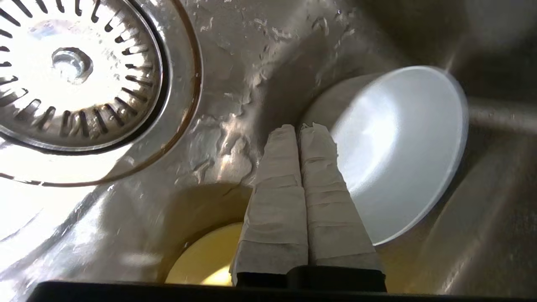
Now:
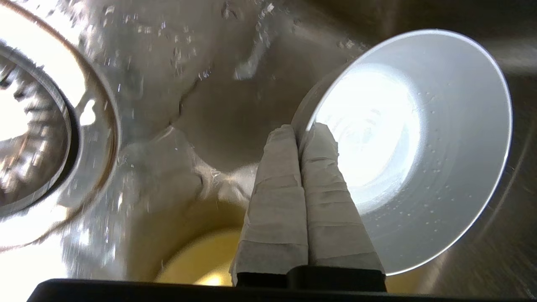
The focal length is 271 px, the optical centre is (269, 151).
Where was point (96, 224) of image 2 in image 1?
[152, 182]
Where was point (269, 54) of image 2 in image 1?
[338, 68]
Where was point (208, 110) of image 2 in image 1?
[275, 104]
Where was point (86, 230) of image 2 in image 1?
[142, 185]
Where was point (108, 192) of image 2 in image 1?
[171, 155]
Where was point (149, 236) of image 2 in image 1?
[192, 206]
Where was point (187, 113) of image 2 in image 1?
[257, 102]
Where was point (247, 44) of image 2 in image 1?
[323, 54]
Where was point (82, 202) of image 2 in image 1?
[148, 158]
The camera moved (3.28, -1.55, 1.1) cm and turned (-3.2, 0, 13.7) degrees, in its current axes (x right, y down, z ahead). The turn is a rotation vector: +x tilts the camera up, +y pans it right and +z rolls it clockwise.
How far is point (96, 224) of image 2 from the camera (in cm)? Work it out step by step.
In image 1: (152, 182)
Lens distortion: small
Corrected for the turn = (152, 182) rotated by (3.2, 0, -13.7) degrees = (162, 193)
Shift in x = 162 − 96 = 66 px
Pixels from centre = 162 − 269 = -107 px
Depth = (focal length × move right − pixels from centre × move ahead) / shift = (271 × 3.28 − (-107) × 1.1) / 66 = (888.88 − (-117.7)) / 66 = 1006.58 / 66 = 15.3 cm
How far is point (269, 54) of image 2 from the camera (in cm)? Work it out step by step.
In image 1: (338, 68)
Lens distortion: small
Corrected for the turn = (338, 68) rotated by (3.2, 0, -13.7) degrees = (316, 37)
Shift in x = 316 − 269 = 47 px
Pixels from centre = 316 − 269 = 47 px
Depth = (focal length × move right − pixels from centre × move ahead) / shift = (271 × 3.28 − 47 × 1.1) / 47 = (888.88 − 51.7) / 47 = 837.18 / 47 = 17.8 cm
